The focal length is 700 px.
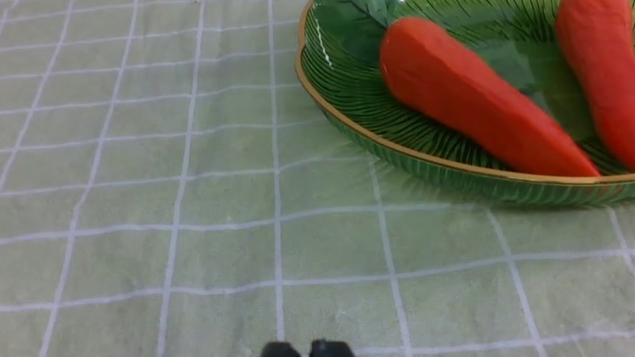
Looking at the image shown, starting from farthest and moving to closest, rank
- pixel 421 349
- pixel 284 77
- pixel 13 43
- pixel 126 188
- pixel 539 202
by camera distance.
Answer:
pixel 13 43 > pixel 284 77 > pixel 126 188 > pixel 539 202 > pixel 421 349

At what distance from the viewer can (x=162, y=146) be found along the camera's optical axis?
374 millimetres

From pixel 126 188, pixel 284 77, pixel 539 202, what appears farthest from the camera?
pixel 284 77

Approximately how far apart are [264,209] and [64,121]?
0.15 m

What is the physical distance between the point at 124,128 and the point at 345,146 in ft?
0.41

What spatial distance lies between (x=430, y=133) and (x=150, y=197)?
0.15 m

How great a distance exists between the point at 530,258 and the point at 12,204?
9.66 inches

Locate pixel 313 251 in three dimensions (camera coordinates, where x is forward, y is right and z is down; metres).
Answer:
(0.305, -0.002, 0.032)

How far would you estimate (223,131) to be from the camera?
38.0cm

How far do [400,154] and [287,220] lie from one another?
61mm

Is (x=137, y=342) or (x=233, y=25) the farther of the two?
(x=233, y=25)

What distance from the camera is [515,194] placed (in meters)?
0.29

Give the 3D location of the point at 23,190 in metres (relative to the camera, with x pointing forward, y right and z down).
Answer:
(0.351, -0.149, 0.006)

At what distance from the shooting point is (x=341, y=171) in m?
0.35

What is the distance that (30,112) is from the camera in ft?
1.34

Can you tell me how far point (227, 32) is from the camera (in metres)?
0.47

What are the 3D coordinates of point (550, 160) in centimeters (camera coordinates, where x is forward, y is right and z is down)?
(31.3, 10.2, -0.8)

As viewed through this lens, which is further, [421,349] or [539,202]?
[539,202]

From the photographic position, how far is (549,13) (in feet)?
1.46

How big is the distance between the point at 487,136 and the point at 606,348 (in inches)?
4.56

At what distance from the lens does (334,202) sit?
33.0cm

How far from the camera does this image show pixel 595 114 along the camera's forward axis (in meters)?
0.35
